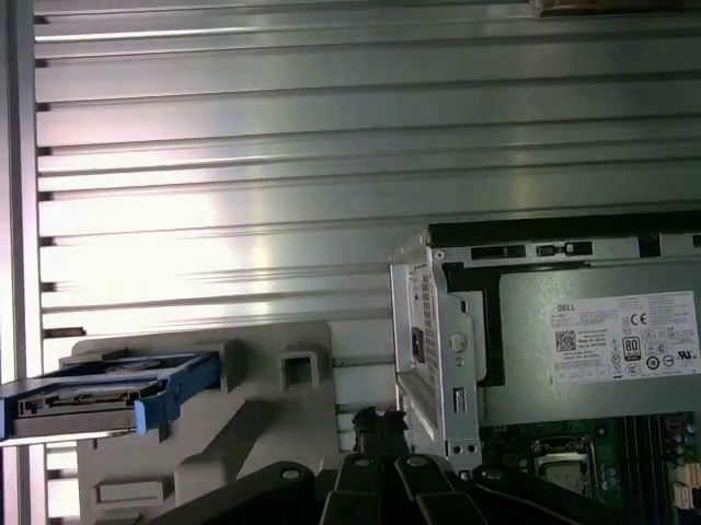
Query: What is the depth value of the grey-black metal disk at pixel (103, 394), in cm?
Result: 22 centimetres from the camera.
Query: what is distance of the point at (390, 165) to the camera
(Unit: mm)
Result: Approximately 380 millimetres.
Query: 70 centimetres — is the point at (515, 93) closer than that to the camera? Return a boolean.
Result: True
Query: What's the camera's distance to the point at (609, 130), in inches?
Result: 15 inches, roughly.
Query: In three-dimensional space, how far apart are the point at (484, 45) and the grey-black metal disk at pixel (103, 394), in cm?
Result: About 40 centimetres, straight-line.
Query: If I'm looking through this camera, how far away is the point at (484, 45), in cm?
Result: It's about 39 centimetres away.
